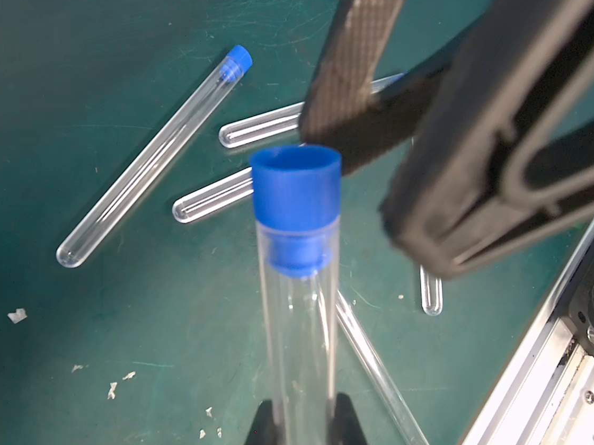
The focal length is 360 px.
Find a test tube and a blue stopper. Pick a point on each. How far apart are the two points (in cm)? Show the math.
Test tube: at (186, 121), depth ~ 21.9 cm
Blue stopper: at (235, 63), depth ~ 22.5 cm
Offset across the image ~ 4.6 cm
Depth offset = 22.5 - 21.9 = 0.6 cm
Total distance = sqrt(offset across the image**2 + depth offset**2) = sqrt(4.6**2 + 0.6**2) = 4.6 cm
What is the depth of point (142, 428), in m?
0.19
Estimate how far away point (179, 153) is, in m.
0.22
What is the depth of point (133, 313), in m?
0.20
